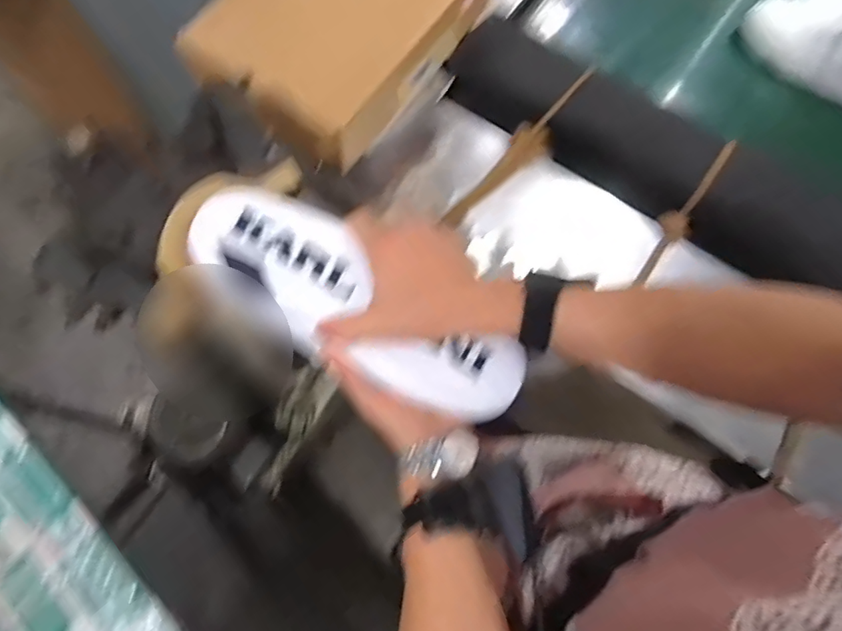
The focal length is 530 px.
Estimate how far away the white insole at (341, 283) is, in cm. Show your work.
Opposite edges: (202, 204), (503, 413)
Physical size ≈ 30.1 cm
Size in the image = √((503 - 202)² + (413 - 204)²) = 366 px
Depth = focal length × physical size / size in the image = 530 × 30.1 / 366 = 43.6 cm
